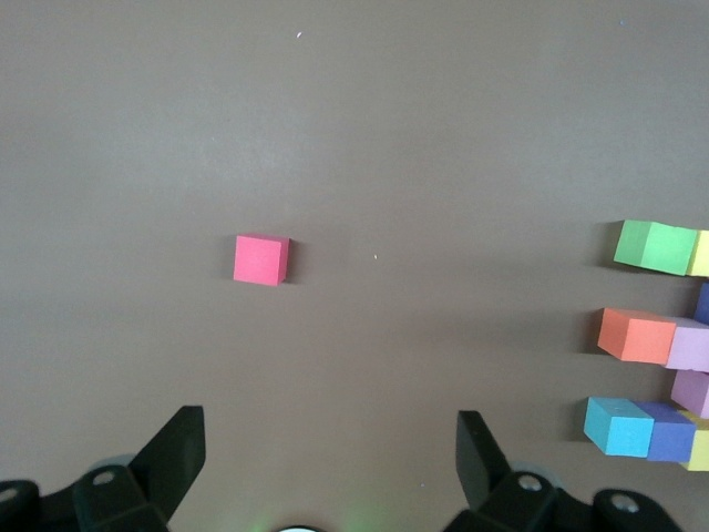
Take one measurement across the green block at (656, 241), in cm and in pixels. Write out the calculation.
True span ≈ 5.8 cm
Opposite edges: (651, 268), (660, 224)
Span in the image = √((660 - 651)² + (268 - 224)²) = 45 px
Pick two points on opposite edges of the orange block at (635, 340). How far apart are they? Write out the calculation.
True span ≈ 6.6 cm
Opposite edges: (633, 360), (639, 312)
Span in the image = √((639 - 633)² + (360 - 312)²) = 48 px
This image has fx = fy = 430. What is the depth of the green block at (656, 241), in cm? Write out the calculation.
Distance from the camera = focal length · true span / span in the image = 430 · 5.8 / 45 = 55.4 cm
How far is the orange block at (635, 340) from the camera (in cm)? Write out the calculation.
Distance from the camera = focal length · true span / span in the image = 430 · 6.6 / 48 = 59.1 cm
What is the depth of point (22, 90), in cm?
58.8
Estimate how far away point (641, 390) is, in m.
0.642
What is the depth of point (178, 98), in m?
0.585
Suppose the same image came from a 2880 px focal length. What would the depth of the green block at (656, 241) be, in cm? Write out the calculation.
Distance from the camera = focal length · true span / span in the image = 2880 · 5.8 / 45 = 371.2 cm
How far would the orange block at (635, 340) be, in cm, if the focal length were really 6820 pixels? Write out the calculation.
Distance from the camera = focal length · true span / span in the image = 6820 · 6.6 / 48 = 937.8 cm
